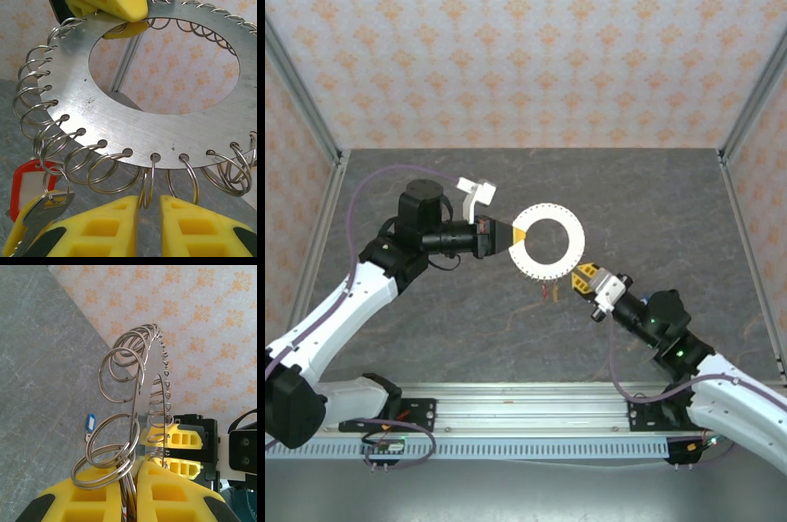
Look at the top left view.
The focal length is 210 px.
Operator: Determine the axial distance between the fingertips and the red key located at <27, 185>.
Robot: Approximately 17mm.
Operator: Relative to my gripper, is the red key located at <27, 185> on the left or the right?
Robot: Going by the photo, left.
